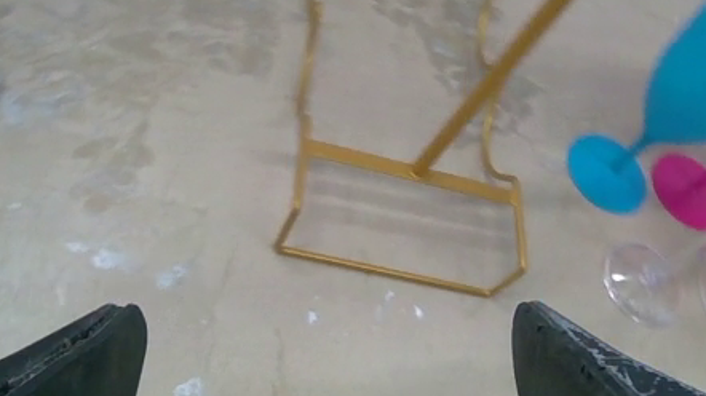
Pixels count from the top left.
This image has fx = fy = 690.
1. How far should the end effector advance along its axis to be level with the gold rack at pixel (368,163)? Round it. Don't use digits.
twenty-two centimetres
2. left or right to line up w/ the gold rack?
right
